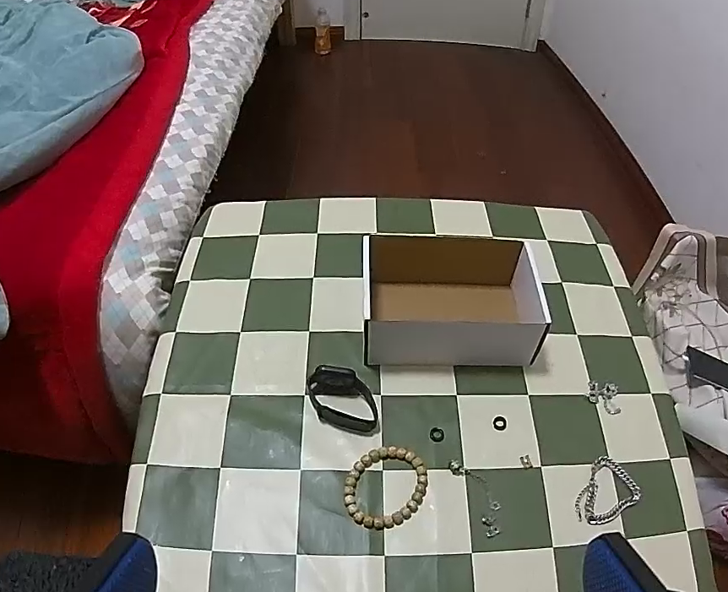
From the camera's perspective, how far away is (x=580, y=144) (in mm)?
1707

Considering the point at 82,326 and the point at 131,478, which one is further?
the point at 82,326

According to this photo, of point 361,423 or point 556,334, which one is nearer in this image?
point 361,423

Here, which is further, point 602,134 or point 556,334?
point 602,134

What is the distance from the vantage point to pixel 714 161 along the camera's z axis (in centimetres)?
109.4

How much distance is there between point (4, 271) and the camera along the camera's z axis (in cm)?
54.9

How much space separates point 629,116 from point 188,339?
5.338 ft

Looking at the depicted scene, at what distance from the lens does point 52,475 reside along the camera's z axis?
840mm

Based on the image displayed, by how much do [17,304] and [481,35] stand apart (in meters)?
2.385

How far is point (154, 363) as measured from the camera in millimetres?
527

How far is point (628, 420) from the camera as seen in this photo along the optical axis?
0.482m

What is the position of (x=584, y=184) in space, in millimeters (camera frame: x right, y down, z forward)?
(697, -379, 1539)

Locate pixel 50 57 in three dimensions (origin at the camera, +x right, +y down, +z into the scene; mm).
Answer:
(-580, -478, 776)

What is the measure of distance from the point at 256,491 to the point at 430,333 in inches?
8.58

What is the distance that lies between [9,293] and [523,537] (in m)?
0.637

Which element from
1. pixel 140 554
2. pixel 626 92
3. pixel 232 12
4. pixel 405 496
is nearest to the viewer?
pixel 140 554

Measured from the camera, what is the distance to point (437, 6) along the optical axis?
85.45 inches

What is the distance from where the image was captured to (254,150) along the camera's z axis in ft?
5.288

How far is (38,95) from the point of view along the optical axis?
2.396 ft

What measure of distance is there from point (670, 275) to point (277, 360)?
0.815m

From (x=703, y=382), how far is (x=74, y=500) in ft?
3.928

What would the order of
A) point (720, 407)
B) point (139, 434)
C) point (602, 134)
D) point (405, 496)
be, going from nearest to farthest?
point (405, 496) < point (139, 434) < point (720, 407) < point (602, 134)

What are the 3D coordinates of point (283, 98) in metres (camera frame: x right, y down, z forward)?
(-0.302, -0.762, 1.864)
